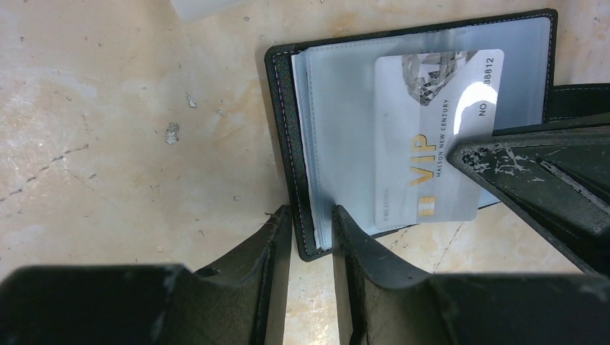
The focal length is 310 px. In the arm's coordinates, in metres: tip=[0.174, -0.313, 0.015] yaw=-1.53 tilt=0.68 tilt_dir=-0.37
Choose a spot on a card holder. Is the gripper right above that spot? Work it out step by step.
Card holder: at (278, 57)
Where the gripper would land: (308, 210)
Gap right in the image ≈ -0.013 m
Gap up in the image ≈ 0.070 m
Image right, in the arm's axes = (cos(yaw), sin(yaw)) = (cos(-1.53), sin(-1.53)) = (0.041, -0.999)
Image up, in the arm's axes = (-sin(yaw), cos(yaw)) = (0.999, 0.041)
Move = gap right × image right + gap up × image up = -0.013 × (0.041, -0.999) + 0.070 × (0.999, 0.041) = (0.069, 0.016) m
Goal = tip + move = (0.174, -0.313) + (0.069, 0.016) = (0.243, -0.297) m
Length of the move = √(0.069² + 0.016²) = 0.071 m
Lined up (within 0.02 m)? 0.071 ≥ 0.02, so no
